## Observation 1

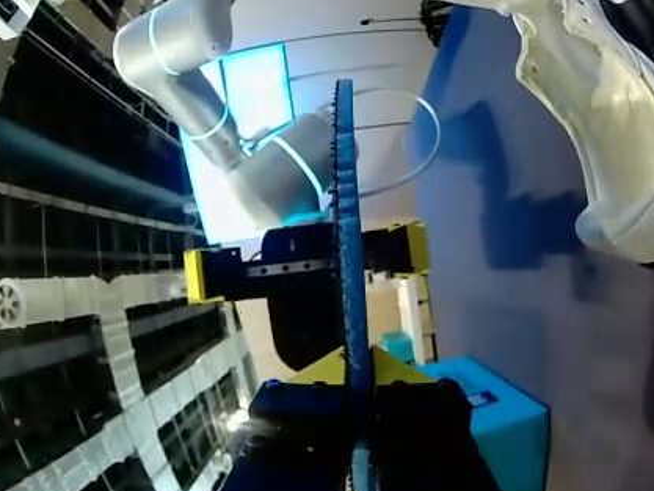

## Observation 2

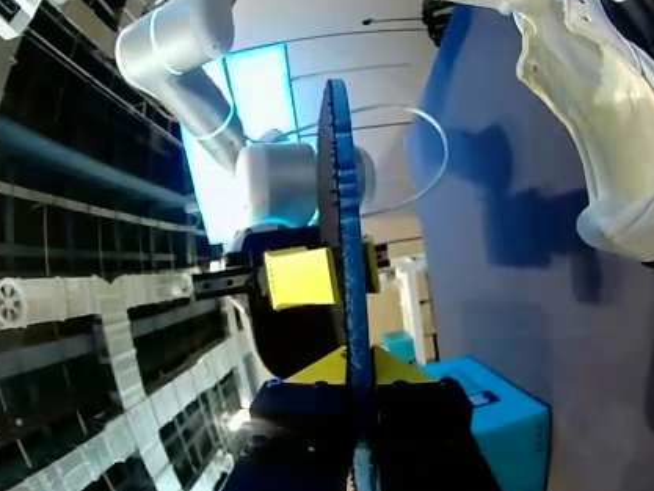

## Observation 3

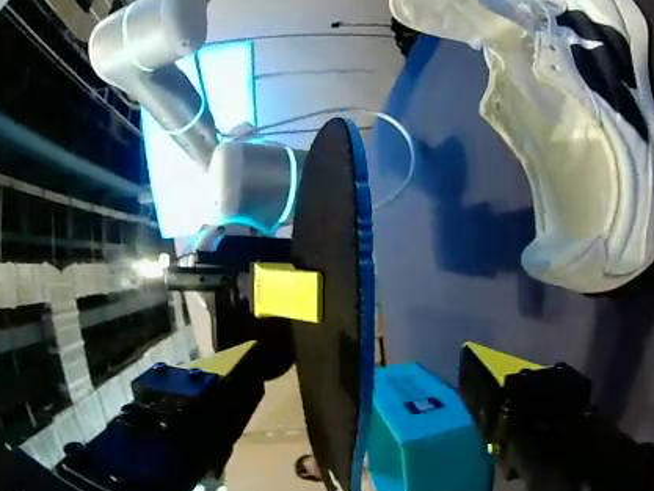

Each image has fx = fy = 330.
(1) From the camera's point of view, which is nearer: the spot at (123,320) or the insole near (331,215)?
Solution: The insole near (331,215) is closer to the camera.
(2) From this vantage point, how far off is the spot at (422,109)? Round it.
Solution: It's about 0.56 m away.
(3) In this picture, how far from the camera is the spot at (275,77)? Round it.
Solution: Maybe 2.15 m.
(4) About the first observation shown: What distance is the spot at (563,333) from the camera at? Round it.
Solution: About 0.30 m.
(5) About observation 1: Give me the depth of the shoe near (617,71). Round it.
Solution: About 0.13 m.
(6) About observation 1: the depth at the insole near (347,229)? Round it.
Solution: Its depth is about 0.10 m.
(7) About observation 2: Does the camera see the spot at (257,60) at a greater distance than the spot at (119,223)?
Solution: No
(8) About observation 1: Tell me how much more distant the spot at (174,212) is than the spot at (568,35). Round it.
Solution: 5.47 m farther.
